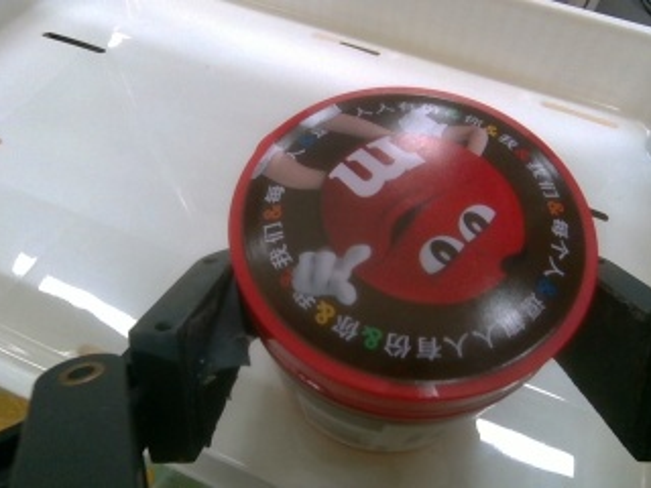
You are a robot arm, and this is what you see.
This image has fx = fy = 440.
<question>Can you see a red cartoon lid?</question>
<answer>yes</answer>
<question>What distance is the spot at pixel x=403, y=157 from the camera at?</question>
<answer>The scene depth at the spot at pixel x=403, y=157 is 7.9cm.</answer>
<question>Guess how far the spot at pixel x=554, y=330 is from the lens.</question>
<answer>The spot at pixel x=554, y=330 has a depth from the camera of 6.4cm.</answer>
